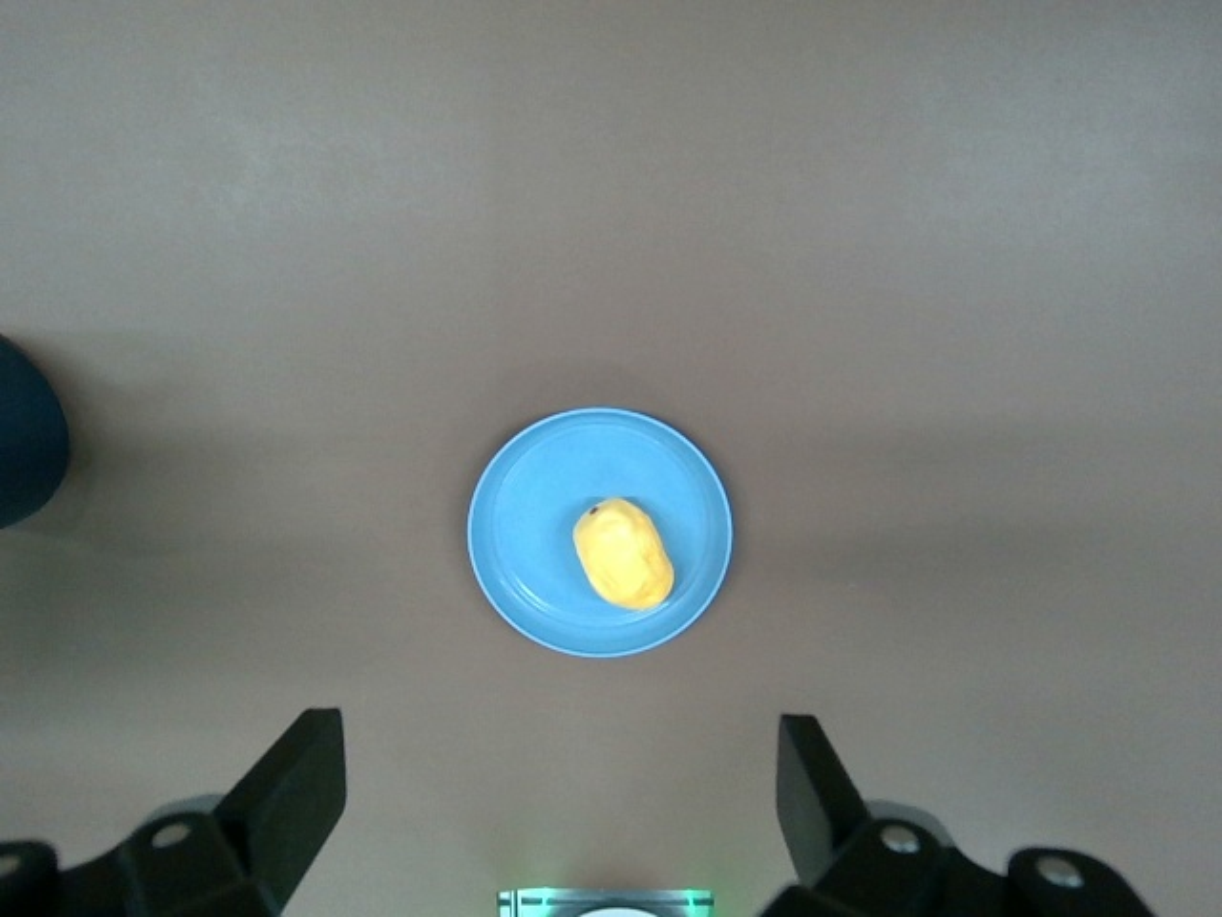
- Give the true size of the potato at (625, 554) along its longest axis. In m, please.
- It measures roughly 0.086 m.
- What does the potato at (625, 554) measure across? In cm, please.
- 5.8 cm or so.
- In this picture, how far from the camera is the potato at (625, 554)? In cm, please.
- Roughly 52.9 cm from the viewpoint.
